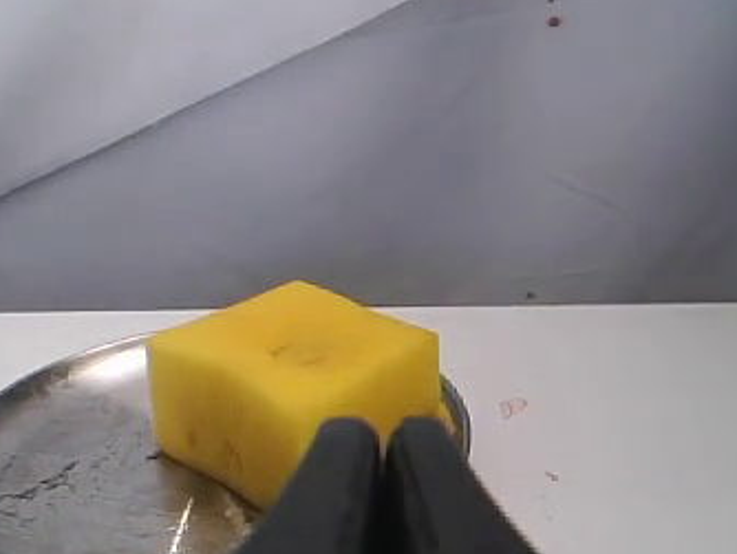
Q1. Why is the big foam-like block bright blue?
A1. The block is actually yellow, not blue.

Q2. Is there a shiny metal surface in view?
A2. Yes, a shiny metal one.

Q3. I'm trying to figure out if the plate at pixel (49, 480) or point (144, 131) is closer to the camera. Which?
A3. The plate at pixel (49, 480).

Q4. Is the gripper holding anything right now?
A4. The dark fingers are close together in front of the block, and they don't appear to be holding anything.

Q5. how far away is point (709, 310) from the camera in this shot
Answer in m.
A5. Approximately 0.708m.

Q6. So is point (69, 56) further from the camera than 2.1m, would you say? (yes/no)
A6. No.

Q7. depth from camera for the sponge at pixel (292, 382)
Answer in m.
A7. Approximately 0.497m.

